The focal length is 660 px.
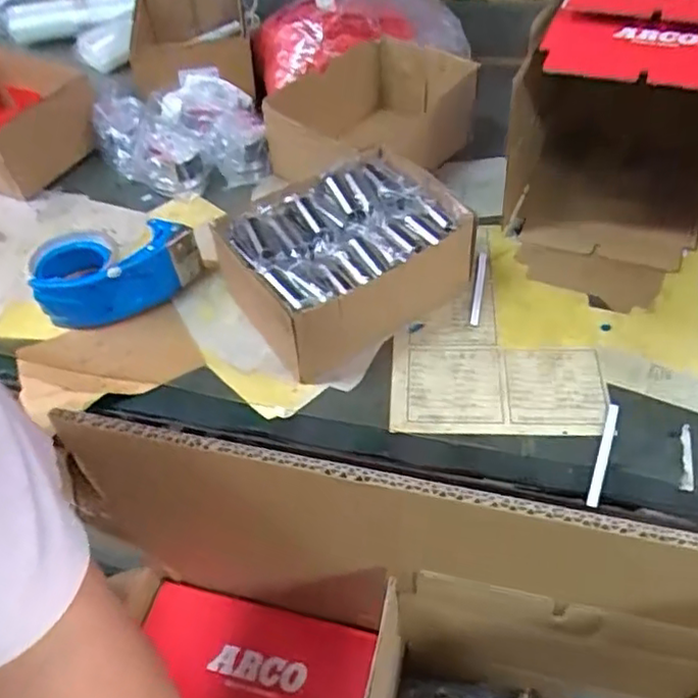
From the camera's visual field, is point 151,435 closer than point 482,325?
Yes

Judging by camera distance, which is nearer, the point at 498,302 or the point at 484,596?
the point at 484,596

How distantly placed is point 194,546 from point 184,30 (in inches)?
34.99

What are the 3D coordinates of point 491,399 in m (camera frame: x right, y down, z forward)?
(0.117, 0.042, 0.541)

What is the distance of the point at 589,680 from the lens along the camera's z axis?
16.43 inches

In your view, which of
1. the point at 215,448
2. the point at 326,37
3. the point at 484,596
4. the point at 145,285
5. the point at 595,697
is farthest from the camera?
the point at 326,37

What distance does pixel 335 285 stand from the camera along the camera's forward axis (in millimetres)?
553

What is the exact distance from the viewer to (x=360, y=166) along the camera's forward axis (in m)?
0.629

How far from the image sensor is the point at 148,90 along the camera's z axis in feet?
2.737

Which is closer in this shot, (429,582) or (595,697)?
(429,582)

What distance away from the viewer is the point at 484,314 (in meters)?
0.610

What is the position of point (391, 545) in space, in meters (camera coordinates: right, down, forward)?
(0.022, 0.104, 0.346)

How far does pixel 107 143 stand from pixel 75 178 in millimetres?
69

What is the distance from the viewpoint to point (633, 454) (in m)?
0.495

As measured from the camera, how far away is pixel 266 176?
0.768 m

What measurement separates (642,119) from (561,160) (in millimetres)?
102

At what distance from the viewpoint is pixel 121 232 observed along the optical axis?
2.381 ft

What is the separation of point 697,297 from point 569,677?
1.135 ft

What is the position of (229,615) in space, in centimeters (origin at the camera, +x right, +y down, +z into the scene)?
(-8.5, 18.9, 46.5)

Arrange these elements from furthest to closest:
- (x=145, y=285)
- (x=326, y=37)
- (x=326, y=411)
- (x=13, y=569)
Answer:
(x=326, y=37), (x=145, y=285), (x=326, y=411), (x=13, y=569)

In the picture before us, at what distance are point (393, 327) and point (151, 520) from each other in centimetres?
27.4

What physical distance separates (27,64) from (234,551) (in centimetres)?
71.7

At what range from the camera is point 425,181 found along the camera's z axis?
23.52 inches
